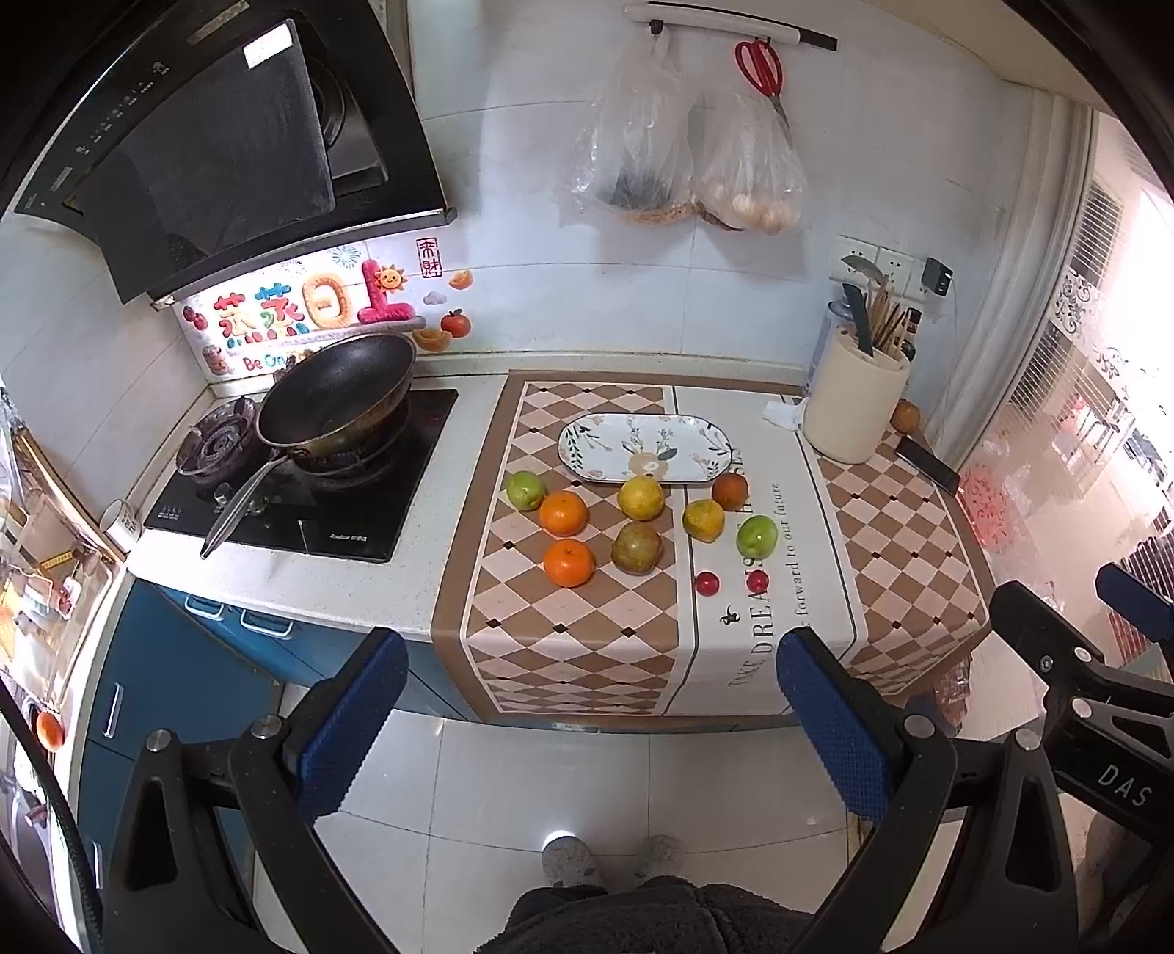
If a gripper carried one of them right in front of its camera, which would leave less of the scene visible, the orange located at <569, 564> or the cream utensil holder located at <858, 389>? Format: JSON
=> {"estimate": "the cream utensil holder"}
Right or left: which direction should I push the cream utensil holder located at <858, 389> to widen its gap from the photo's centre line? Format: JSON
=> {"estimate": "right"}
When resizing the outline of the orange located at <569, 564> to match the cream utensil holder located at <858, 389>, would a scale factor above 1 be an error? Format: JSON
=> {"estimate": "no"}
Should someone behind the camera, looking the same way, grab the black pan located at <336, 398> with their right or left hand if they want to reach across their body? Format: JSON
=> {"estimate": "right"}
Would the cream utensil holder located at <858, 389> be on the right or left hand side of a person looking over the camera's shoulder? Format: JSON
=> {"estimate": "right"}
